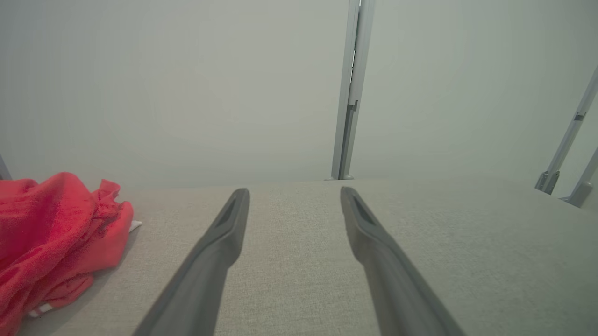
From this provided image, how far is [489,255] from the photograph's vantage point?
0.285 metres

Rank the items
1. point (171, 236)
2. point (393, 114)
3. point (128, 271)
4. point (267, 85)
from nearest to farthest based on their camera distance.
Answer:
1. point (128, 271)
2. point (171, 236)
3. point (267, 85)
4. point (393, 114)

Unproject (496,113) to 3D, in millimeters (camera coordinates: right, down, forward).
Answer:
(716, -179, 808)

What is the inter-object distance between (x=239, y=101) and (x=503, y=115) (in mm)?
925

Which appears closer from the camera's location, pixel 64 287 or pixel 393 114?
pixel 64 287

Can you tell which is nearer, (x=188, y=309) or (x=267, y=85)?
(x=188, y=309)

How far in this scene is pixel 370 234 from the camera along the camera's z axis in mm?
73

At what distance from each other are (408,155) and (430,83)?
0.825ft

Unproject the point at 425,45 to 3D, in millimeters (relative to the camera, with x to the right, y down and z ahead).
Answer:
(388, -358, 688)

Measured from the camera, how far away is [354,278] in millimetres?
248

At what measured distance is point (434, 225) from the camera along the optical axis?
0.339m

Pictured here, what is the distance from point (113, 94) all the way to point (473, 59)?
105.9 cm

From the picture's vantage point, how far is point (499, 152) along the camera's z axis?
0.879m

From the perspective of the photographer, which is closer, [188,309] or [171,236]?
[188,309]

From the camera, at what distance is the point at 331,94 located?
2.283ft

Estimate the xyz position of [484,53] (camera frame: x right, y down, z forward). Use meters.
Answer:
(0.601, -0.354, 0.720)

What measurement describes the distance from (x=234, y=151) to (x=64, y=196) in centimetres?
48.8

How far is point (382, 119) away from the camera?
763 millimetres

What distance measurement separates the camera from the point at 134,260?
0.859 ft

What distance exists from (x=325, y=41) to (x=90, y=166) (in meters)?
0.740

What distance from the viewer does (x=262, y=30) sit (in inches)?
23.42

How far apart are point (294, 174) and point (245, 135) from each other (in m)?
0.203

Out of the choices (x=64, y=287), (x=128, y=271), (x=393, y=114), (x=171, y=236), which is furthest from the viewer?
(x=393, y=114)
